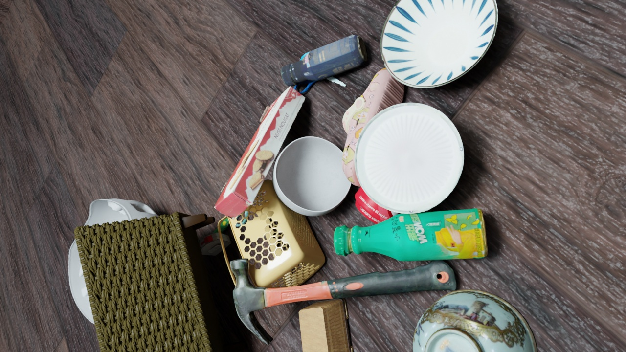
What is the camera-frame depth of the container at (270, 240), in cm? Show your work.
Edges: (263, 182), (309, 278)
Actual size across the view ≈ 18.9 cm
Size in pixels = √((309 − 263)² + (278 − 182)²) = 106 px
Focal length ≈ 450 px
Depth = focal length × actual size / size in pixels = 450 × 18.9 / 106 = 80.2 cm
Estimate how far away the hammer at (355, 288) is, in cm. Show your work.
Edges: (235, 285), (456, 288)
Actual size across the view ≈ 33.1 cm
Size in pixels = √((456 − 235)² + (288 − 285)²) = 221 px
Depth = focal length × actual size / size in pixels = 450 × 33.1 / 221 = 67.4 cm
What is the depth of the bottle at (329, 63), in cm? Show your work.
Edges: (282, 79), (364, 47)
Actual size across the view ≈ 16.0 cm
Size in pixels = √((364 − 282)² + (79 − 47)²) = 88 px
Depth = focal length × actual size / size in pixels = 450 × 16.0 / 88 = 81.8 cm
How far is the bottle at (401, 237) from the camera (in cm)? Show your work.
Edges: (333, 243), (485, 231)
Actual size across the view ≈ 21.8 cm
Size in pixels = √((485 − 333)² + (243 − 231)²) = 152 px
Depth = focal length × actual size / size in pixels = 450 × 21.8 / 152 = 64.5 cm
